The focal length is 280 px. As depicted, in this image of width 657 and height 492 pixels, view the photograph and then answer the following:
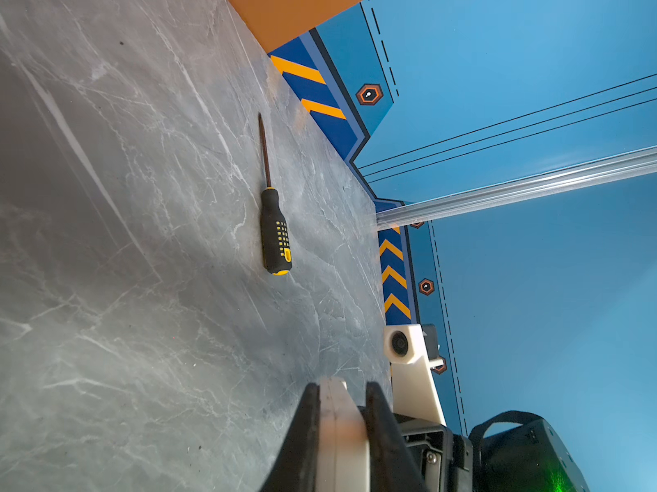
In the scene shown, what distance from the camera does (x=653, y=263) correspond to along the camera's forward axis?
0.581 meters

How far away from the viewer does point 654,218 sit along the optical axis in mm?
599

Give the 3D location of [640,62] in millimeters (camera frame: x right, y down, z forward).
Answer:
(506, -277, 415)

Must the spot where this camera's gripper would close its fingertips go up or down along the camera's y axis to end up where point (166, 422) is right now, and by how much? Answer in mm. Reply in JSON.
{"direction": "down", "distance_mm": 62}

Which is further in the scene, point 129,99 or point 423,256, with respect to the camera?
point 423,256

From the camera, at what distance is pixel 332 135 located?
553 mm

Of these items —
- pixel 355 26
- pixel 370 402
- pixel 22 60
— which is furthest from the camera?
pixel 355 26

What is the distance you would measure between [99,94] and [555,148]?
802mm

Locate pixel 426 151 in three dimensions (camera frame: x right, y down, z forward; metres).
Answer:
(0.222, -0.201, 0.613)

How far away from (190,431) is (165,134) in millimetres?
214

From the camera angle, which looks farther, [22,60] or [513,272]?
[513,272]

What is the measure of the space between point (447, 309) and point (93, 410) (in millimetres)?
761

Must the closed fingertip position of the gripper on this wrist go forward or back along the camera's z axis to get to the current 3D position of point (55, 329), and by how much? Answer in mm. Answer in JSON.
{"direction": "forward", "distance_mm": 59}

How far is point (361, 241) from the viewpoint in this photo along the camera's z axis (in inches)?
25.28

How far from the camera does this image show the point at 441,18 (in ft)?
1.163

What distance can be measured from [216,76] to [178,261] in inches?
7.53

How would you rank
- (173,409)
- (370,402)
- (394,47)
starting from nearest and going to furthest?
(370,402), (173,409), (394,47)

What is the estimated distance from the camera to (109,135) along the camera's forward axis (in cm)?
19.2

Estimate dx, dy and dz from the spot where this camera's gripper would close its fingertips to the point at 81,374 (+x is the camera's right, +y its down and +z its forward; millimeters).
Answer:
(-139, 16, 65)

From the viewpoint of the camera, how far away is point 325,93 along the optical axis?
46.0cm

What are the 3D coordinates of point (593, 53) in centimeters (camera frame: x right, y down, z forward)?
(41.2, -27.9, 40.1)

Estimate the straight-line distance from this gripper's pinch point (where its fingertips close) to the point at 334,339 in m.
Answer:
0.354

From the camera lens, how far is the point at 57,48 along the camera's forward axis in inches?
6.82

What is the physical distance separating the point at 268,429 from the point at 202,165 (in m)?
0.246

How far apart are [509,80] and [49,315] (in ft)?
2.005

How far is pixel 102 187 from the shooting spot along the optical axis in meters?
0.183
